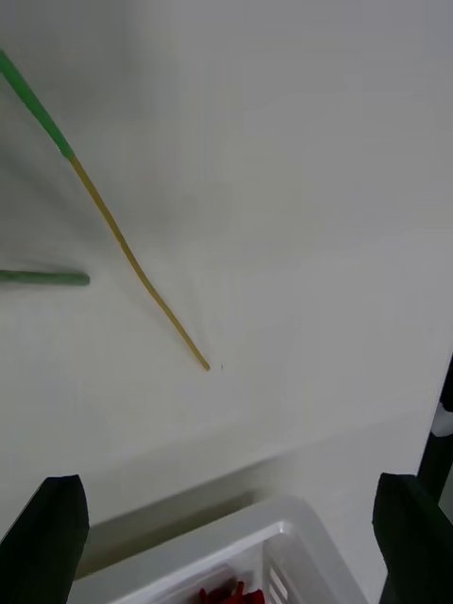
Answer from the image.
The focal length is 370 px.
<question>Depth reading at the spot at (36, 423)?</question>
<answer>18.9 centimeters</answer>
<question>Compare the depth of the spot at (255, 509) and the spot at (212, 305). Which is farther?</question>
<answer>the spot at (255, 509)</answer>
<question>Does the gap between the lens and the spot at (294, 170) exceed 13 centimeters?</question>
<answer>yes</answer>
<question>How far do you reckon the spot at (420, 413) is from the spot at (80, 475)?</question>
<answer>29.2 centimeters</answer>
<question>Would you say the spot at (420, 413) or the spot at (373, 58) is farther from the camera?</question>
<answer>the spot at (420, 413)</answer>
